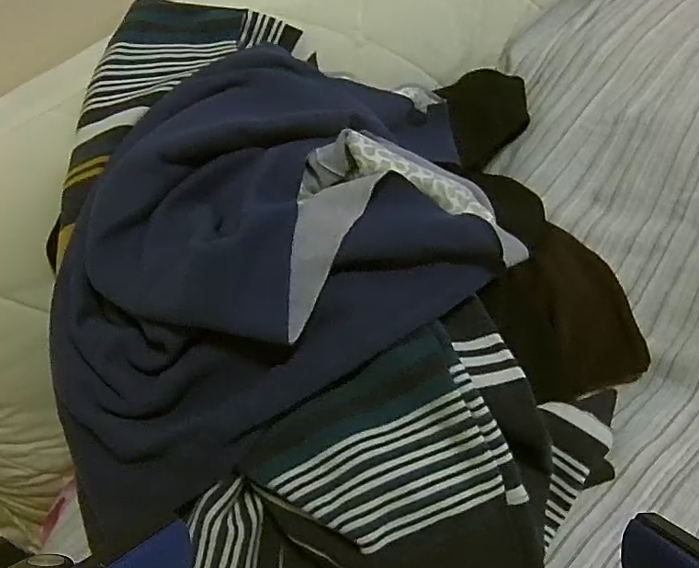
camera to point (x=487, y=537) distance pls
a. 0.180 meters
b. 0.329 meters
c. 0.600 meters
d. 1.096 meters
b
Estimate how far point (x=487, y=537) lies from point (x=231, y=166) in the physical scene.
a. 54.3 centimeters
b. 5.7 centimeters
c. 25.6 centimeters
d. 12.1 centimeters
c
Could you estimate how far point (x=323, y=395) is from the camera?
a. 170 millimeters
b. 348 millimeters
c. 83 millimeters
b
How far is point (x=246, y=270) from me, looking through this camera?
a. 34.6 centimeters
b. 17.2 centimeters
a
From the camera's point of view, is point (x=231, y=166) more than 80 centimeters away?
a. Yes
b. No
b
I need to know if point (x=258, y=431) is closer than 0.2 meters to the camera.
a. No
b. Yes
a
